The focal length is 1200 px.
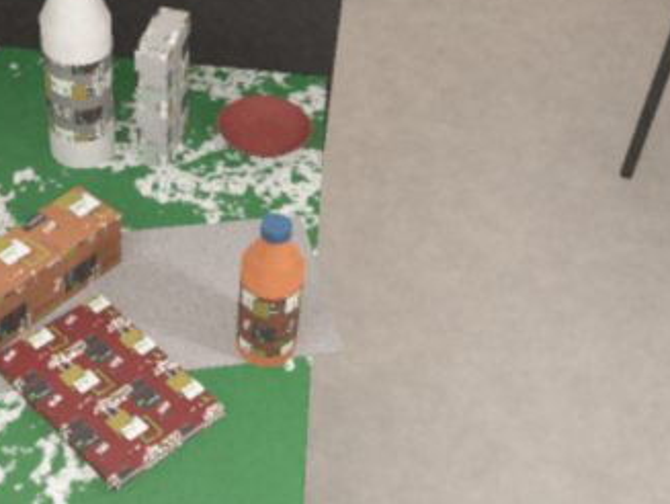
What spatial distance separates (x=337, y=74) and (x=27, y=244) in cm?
152.7

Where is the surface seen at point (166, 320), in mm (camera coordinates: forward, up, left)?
(1253, -72, 177)

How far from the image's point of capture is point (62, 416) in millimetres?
1138

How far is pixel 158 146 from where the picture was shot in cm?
140.1

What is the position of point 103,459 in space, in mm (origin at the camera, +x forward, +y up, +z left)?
(1108, -193, 215)

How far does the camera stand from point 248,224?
1.368 metres

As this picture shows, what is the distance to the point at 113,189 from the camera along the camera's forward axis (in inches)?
54.71

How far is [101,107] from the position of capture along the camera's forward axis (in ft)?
4.467

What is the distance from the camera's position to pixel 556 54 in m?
2.793

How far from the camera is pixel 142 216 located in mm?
1363

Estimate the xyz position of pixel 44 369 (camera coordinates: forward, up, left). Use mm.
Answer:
(1175, -116, 287)

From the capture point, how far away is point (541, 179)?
247.0cm

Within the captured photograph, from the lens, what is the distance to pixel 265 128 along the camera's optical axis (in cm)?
149.0
